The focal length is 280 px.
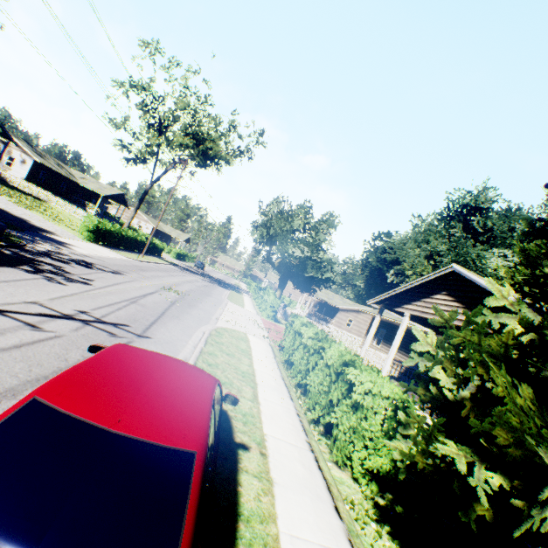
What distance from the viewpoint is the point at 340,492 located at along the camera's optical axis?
5.18m

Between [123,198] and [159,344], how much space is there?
192ft

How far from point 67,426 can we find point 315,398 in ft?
24.0

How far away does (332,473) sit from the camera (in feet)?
18.7

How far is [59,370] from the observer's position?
200 inches

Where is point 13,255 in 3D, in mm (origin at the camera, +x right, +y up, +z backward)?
(-10004, 693, -10728)

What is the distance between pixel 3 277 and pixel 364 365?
414 inches

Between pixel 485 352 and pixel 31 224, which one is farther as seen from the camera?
pixel 31 224

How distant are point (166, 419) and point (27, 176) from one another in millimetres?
52565

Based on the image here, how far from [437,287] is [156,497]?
13.2 m

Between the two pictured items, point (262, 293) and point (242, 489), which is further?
point (262, 293)

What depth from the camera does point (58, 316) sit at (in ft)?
23.6

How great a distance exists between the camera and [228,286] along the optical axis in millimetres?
47451

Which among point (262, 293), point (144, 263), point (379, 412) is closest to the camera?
point (379, 412)

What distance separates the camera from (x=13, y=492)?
1.54 m

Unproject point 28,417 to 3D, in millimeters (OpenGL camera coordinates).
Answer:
(-1671, -978, -1898)

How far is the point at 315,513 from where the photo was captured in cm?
423

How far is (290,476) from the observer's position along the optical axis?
4823mm

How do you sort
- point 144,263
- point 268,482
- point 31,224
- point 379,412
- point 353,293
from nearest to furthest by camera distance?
point 268,482, point 379,412, point 31,224, point 144,263, point 353,293

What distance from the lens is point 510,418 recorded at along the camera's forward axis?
2607 mm

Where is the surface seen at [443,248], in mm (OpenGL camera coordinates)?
(32130, 4742, -53064)

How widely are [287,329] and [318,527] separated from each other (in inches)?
434

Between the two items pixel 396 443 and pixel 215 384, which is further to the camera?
pixel 396 443
